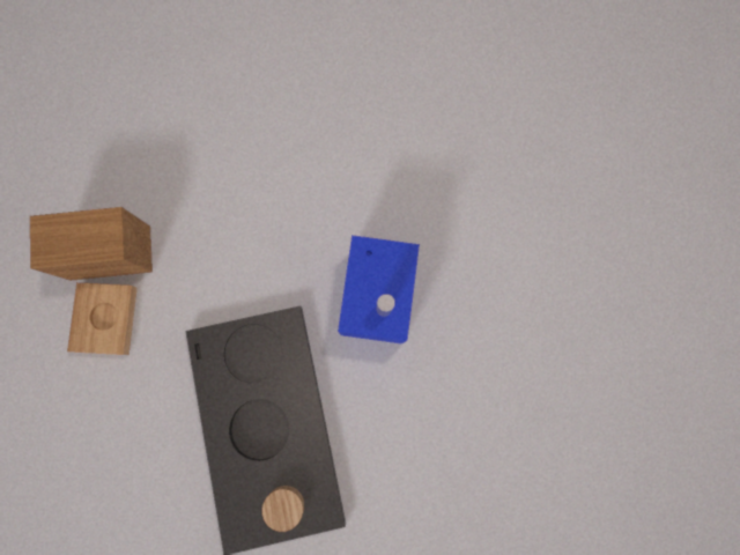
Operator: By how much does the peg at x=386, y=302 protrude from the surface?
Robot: 4.0 cm.
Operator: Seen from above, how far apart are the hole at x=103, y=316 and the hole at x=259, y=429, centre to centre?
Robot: 16.7 cm.
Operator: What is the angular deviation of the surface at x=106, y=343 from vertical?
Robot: 90 degrees.
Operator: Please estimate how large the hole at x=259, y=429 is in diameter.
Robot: 5.1 cm.
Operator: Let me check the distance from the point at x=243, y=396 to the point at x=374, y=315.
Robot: 13.6 cm.
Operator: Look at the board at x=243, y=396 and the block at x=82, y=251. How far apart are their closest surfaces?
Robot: 6.4 cm.
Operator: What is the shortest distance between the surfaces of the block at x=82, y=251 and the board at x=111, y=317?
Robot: 0.4 cm.
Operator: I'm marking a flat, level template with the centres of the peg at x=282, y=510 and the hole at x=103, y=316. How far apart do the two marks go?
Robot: 22.4 cm.
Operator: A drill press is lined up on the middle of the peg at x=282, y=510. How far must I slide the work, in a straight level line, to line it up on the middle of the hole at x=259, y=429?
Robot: 6.5 cm.
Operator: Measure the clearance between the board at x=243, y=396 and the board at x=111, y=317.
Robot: 5.1 cm.
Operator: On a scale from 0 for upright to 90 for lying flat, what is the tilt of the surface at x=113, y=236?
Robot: 90 degrees.
